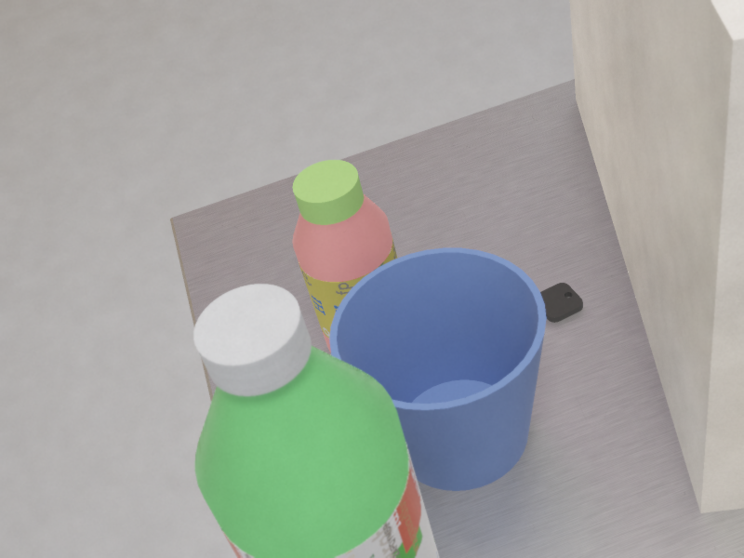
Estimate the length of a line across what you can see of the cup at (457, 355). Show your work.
Actual size ≈ 10.0 cm
Endpoints: (392, 260), (523, 450)
Apparent size = √((523 − 392)² + (450 − 260)²) = 231 px
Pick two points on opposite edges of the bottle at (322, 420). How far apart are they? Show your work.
Actual size ≈ 5.8 cm
Endpoints: (205, 422), (398, 420)
Apparent size = √((398 − 205)² + (422 − 420)²) = 193 px
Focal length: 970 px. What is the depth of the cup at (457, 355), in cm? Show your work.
Depth = focal length × actual size ÷ apparent size = 970 × 10.0 ÷ 231 = 42.0 cm
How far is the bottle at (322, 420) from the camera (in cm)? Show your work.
Depth = focal length × actual size ÷ apparent size = 970 × 5.8 ÷ 193 = 29.2 cm
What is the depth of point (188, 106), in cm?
228.5
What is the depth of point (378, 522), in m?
0.292
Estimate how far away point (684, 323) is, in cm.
36.6
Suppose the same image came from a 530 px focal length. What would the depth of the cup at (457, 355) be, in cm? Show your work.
Depth = focal length × actual size ÷ apparent size = 530 × 10.0 ÷ 231 = 22.9 cm
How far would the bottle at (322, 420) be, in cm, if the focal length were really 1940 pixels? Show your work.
Depth = focal length × actual size ÷ apparent size = 1940 × 5.8 ÷ 193 = 58.3 cm
